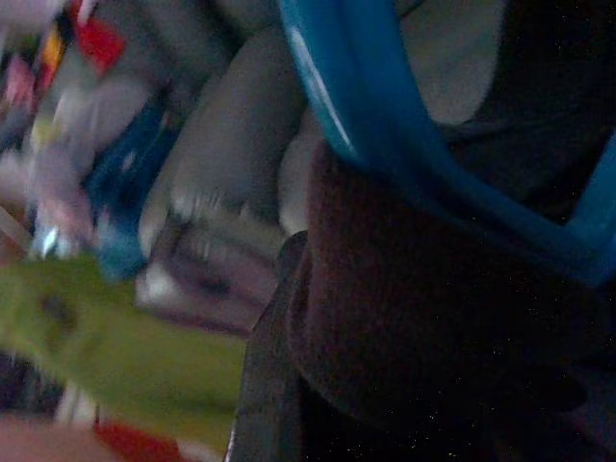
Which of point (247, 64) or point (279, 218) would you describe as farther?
point (247, 64)

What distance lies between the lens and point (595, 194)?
0.064m

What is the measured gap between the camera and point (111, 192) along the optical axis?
0.977m

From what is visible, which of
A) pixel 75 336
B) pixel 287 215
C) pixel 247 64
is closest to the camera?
pixel 75 336

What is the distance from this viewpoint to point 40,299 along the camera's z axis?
45.6 centimetres

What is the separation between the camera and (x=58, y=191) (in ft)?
2.959

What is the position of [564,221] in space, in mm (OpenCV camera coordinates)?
(40, -2, 62)

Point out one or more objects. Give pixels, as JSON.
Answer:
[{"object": "blue hanger bar", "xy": [385, 135]}, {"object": "dark cloth", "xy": [432, 326]}]

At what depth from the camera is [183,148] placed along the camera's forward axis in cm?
88.5

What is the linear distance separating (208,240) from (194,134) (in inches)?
9.31

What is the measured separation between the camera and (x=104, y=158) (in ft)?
3.307

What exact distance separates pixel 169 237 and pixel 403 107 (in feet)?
2.816

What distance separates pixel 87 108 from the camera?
1043mm

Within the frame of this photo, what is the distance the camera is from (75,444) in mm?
518

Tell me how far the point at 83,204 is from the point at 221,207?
453mm

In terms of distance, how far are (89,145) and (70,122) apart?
0.081 metres

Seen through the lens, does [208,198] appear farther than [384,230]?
Yes

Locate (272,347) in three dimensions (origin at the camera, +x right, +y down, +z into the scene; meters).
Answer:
(-0.006, 0.019, 0.064)
